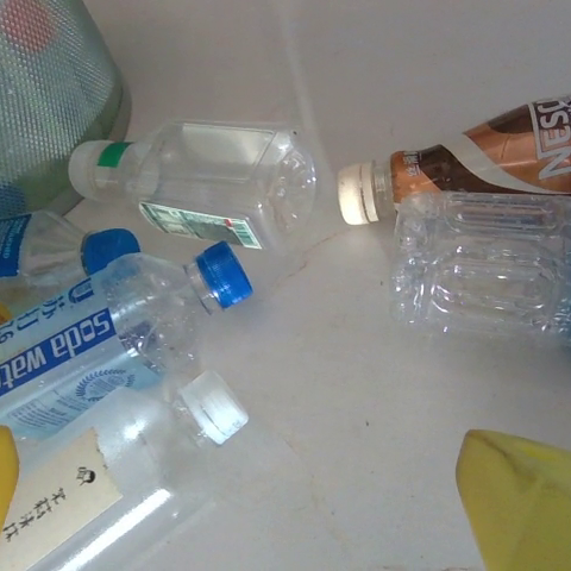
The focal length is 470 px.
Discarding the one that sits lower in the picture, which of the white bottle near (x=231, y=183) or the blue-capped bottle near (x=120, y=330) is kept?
The white bottle.
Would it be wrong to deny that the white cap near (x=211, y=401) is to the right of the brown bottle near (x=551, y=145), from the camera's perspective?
No.
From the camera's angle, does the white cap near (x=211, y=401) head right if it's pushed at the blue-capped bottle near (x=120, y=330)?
No.
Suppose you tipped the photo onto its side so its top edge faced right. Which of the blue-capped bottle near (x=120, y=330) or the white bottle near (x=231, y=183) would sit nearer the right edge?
The white bottle.
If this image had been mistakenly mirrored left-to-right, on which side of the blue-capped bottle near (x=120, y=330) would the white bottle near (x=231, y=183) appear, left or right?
Left.
